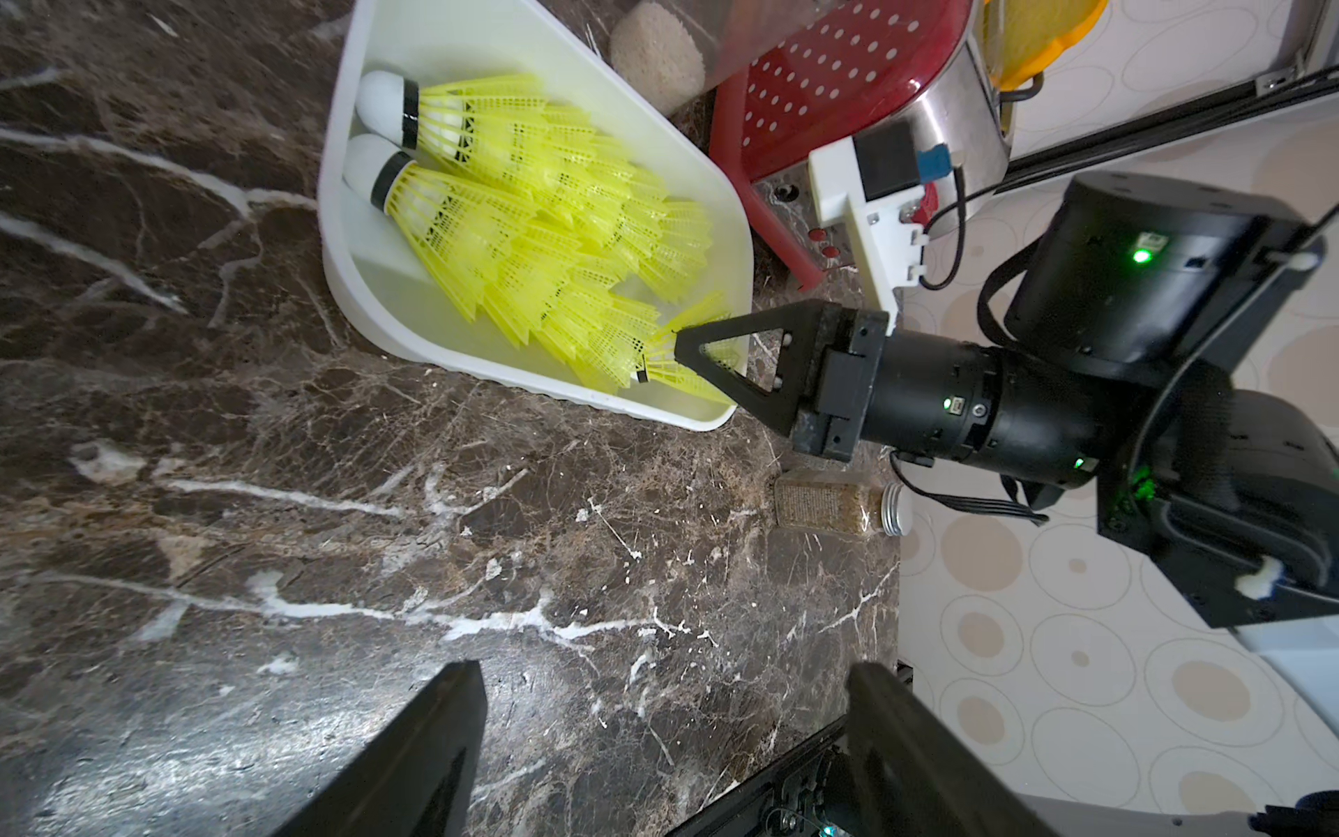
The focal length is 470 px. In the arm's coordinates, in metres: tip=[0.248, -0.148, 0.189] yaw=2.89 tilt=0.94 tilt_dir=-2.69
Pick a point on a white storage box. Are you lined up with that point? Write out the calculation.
White storage box: pixel (439, 42)
Spot straight below the gripper: (385, 555)
Offset right in the image ≈ 0.002 m
Offset up in the image ≈ 0.220 m
Image right, in the arm's axes = (cos(yaw), sin(yaw)) = (cos(2.89), sin(2.89)) = (-0.969, 0.249)
Image up, in the arm's axes = (-sin(yaw), cos(yaw)) = (-0.249, -0.969)
Move = offset right × image right + offset up × image up = 0.002 × (-0.969, 0.249) + 0.220 × (-0.249, -0.969) = (-0.057, -0.213) m
New position = tip + move = (0.248, -0.148) + (-0.057, -0.213) = (0.191, -0.361) m
Length of the move = √((-0.057)² + (-0.213)²) = 0.220 m
Lined up (within 0.02 m)? 0.220 ≥ 0.02, so no
